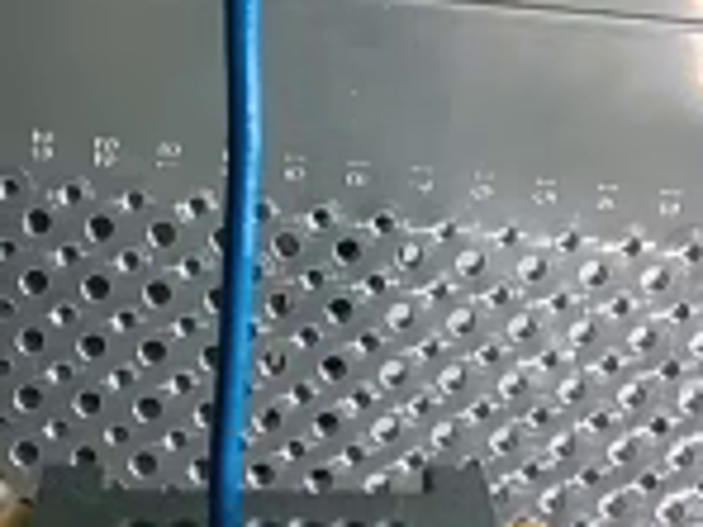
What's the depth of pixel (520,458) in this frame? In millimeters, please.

484mm

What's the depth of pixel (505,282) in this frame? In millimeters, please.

467mm

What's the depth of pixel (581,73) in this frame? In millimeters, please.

452mm

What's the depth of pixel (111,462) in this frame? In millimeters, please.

474mm

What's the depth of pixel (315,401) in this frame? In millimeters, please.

472mm

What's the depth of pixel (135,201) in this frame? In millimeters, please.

452mm

